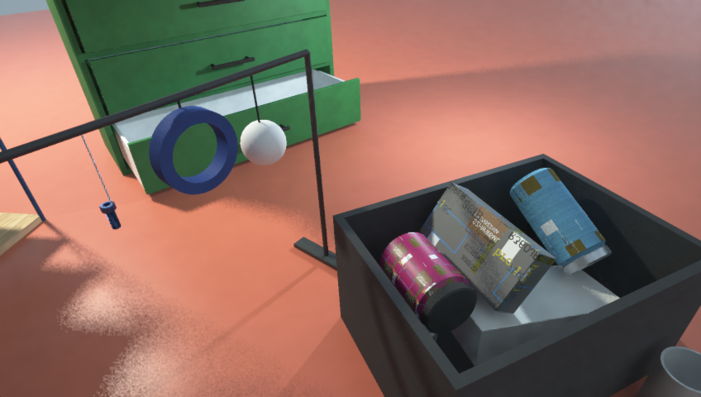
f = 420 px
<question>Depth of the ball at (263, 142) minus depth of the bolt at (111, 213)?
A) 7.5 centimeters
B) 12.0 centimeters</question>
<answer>B) 12.0 centimeters</answer>
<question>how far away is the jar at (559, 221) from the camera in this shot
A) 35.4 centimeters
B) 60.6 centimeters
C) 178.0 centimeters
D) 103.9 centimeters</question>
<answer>B) 60.6 centimeters</answer>
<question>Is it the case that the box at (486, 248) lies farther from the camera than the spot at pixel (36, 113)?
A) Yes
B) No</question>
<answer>B) No</answer>
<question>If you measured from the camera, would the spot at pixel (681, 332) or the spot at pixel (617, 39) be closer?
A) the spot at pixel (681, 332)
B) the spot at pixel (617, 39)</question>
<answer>A) the spot at pixel (681, 332)</answer>
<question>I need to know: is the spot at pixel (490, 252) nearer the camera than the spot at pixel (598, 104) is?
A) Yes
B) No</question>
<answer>A) Yes</answer>
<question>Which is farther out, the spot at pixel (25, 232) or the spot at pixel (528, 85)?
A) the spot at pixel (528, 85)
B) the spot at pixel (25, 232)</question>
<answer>A) the spot at pixel (528, 85)</answer>
